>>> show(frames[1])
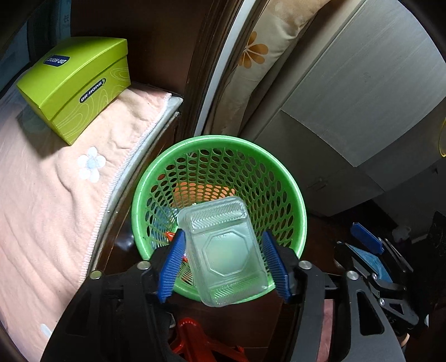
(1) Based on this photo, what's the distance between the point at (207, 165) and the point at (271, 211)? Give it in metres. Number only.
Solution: 0.158
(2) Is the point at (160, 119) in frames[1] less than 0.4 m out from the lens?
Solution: yep
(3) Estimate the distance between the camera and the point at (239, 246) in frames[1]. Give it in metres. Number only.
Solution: 0.123
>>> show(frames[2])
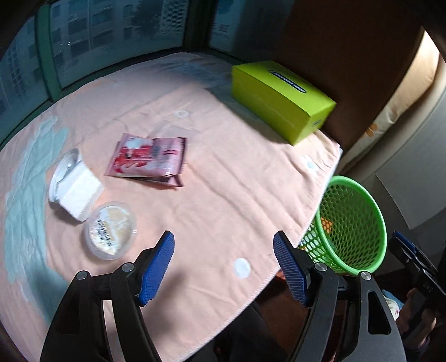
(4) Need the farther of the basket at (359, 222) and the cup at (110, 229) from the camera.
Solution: basket
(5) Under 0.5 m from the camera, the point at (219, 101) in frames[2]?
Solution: yep
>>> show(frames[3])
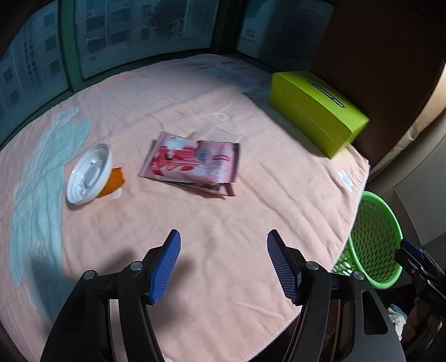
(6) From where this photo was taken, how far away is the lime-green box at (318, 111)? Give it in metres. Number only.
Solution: 0.265
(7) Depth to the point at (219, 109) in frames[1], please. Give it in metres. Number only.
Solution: 0.636
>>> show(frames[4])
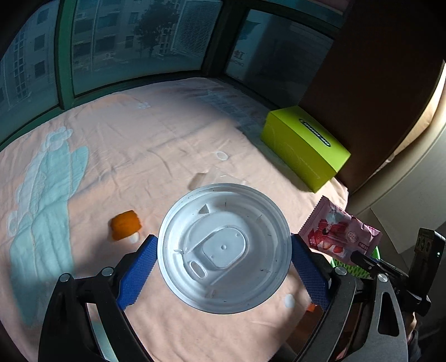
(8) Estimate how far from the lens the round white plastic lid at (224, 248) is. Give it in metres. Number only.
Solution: 0.112
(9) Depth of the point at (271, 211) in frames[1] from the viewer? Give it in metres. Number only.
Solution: 0.337
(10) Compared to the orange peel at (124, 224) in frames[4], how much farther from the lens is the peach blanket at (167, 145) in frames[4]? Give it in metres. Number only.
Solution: 0.128
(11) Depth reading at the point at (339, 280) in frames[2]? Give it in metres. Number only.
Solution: 0.064
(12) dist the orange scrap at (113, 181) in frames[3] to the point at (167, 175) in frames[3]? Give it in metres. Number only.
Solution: 0.075
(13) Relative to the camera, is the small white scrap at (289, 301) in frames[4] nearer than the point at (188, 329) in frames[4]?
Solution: nope
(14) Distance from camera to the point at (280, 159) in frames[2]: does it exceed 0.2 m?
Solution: yep
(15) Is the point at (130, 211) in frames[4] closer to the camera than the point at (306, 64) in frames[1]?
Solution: yep
